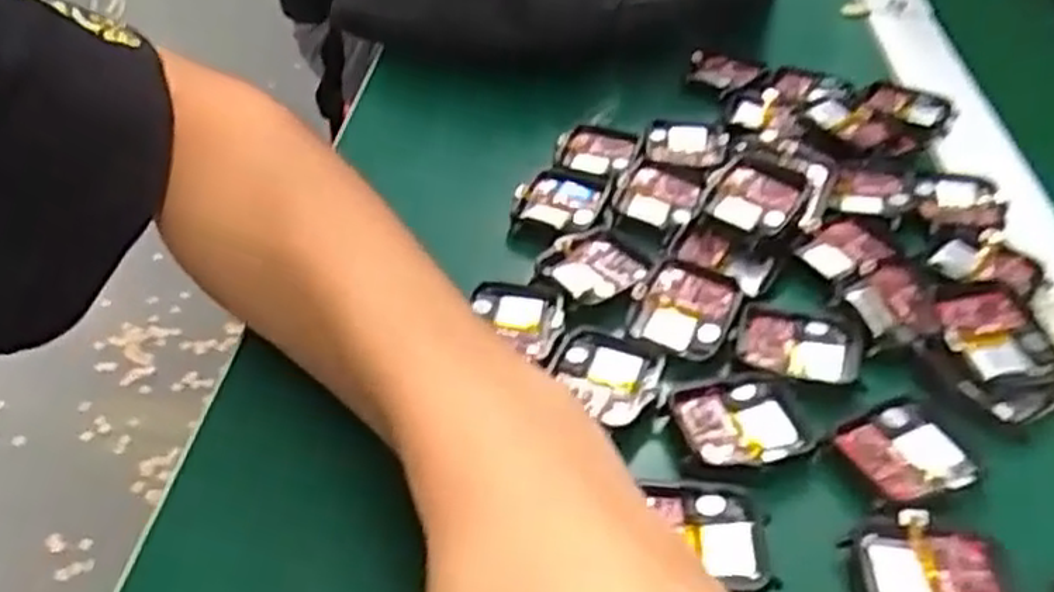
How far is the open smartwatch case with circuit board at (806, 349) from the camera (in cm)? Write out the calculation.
Edge pixels: (734, 335), (863, 357)
Physical size ≈ 4.8 cm
Size in pixels = √((863 - 734)² + (357 - 335)²) = 131 px
Focal length ≈ 920 px
Depth = focal length · physical size / size in pixels = 920 · 4.8 / 131 = 33.7 cm
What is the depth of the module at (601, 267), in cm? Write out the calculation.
Edge pixels: (555, 241), (628, 291)
Physical size ≈ 3.6 cm
Size in pixels = √((628 - 555)² + (291 - 241)²) = 88 px
Depth = focal length · physical size / size in pixels = 920 · 3.6 / 88 = 37.6 cm
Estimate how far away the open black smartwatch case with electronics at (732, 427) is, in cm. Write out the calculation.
Edge pixels: (674, 422), (801, 423)
Physical size ≈ 4.2 cm
Size in pixels = √((801 - 674)² + (423 - 422)²) = 127 px
Depth = focal length · physical size / size in pixels = 920 · 4.2 / 127 = 30.4 cm
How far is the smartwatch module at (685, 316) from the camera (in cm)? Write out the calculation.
Edge pixels: (635, 290), (729, 331)
Physical size ≈ 3.9 cm
Size in pixels = √((729 - 635)² + (331 - 290)²) = 103 px
Depth = focal length · physical size / size in pixels = 920 · 3.9 / 103 = 34.8 cm
